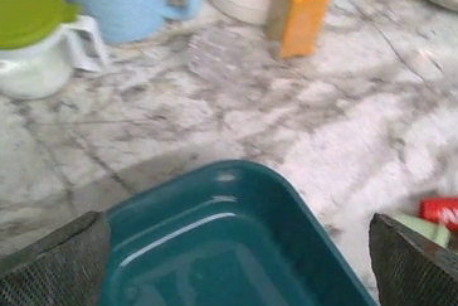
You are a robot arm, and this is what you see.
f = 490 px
Q: If the gripper slid straight sideways into the small orange bottle at (x=301, y=1), which side of the small orange bottle at (x=301, y=1), as the camera sees it, would take the hit, right or left?
A: left
Q: Suppose the small orange bottle at (x=301, y=1) was the goal and the gripper had been traveling to the left as the camera sees it. Has it overshot or stopped short?
A: overshot
